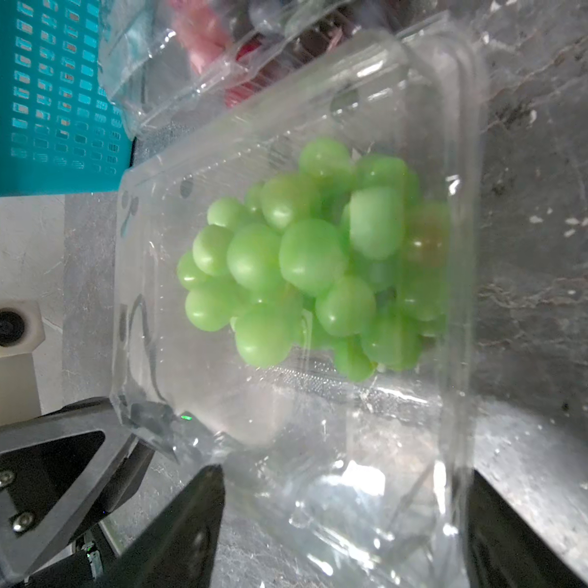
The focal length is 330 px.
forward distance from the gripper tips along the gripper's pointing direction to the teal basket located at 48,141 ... 23.3 cm
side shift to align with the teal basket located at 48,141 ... left: 24.6 cm
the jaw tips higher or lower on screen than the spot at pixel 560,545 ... higher
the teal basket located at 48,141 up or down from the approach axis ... up
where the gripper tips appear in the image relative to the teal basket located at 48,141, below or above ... below
